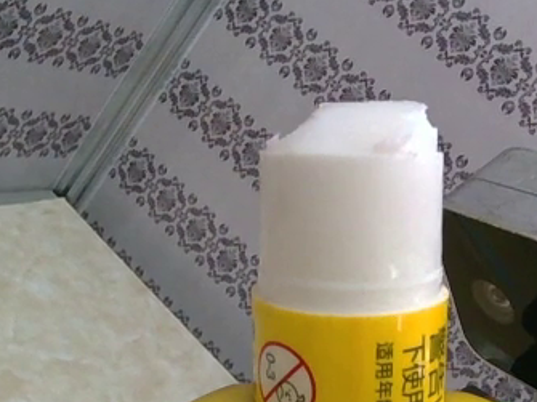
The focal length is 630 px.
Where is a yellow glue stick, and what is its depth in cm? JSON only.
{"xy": [348, 295], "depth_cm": 7.2}
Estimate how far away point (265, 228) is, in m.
0.077
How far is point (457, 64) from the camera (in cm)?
71.2
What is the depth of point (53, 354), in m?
0.606
